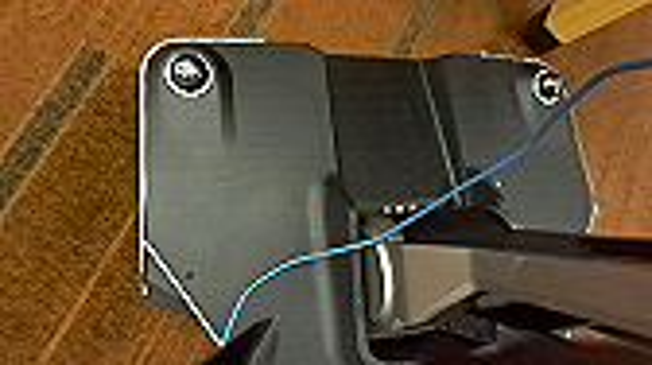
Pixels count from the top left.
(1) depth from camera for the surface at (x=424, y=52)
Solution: 86.0 centimetres from the camera.
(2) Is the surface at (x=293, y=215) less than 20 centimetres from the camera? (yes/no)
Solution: no
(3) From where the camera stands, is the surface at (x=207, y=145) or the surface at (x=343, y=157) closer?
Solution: Closer: the surface at (x=207, y=145)
